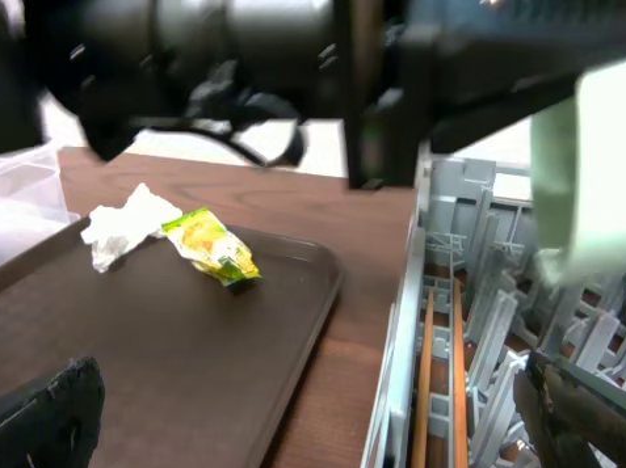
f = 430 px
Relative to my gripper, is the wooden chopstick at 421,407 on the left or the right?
Right.
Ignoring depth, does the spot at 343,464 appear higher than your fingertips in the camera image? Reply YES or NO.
NO.
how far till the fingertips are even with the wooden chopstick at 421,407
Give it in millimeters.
125 mm.
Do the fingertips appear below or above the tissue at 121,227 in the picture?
Below.
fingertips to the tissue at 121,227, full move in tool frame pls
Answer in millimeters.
Left: 187 mm, down: 102 mm and forward: 322 mm.
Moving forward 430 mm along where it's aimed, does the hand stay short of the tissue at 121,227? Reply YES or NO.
NO.
